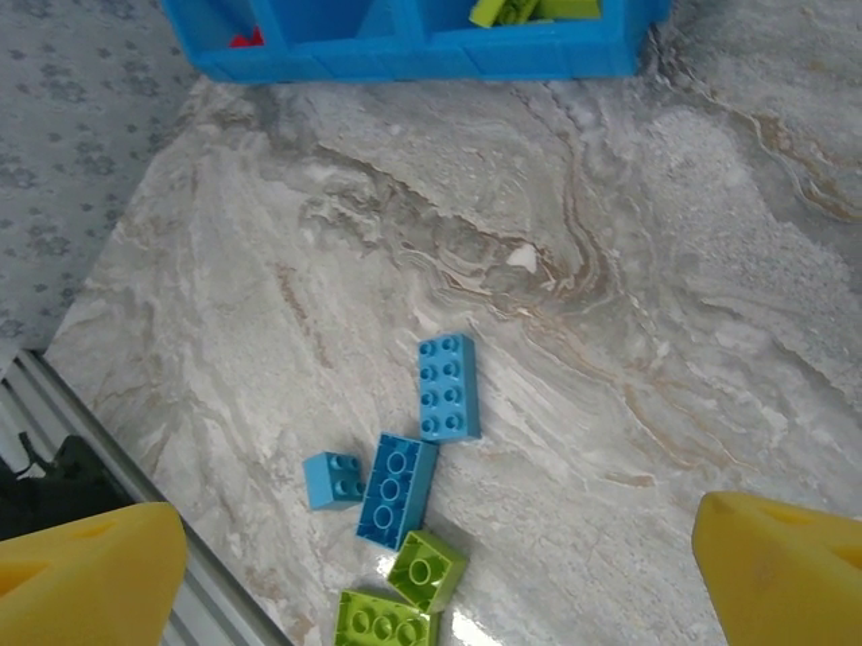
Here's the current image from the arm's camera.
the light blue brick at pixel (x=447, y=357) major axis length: 6 centimeters.
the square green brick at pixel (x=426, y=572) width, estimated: 4 centimeters.
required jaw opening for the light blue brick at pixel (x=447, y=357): 4 centimeters.
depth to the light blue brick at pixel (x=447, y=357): 33 centimeters.
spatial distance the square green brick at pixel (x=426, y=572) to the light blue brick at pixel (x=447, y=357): 12 centimeters.
